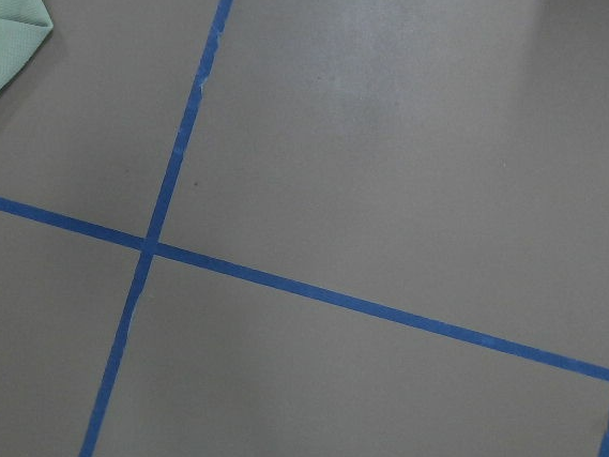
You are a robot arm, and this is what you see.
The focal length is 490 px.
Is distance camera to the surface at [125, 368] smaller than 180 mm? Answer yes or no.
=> No
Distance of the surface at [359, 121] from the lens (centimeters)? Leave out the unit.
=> 40.0
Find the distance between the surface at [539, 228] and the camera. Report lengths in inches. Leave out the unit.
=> 16.1
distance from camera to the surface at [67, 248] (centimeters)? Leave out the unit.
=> 38.0
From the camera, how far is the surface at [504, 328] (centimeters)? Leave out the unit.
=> 40.5
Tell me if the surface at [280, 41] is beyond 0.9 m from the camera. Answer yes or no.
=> No
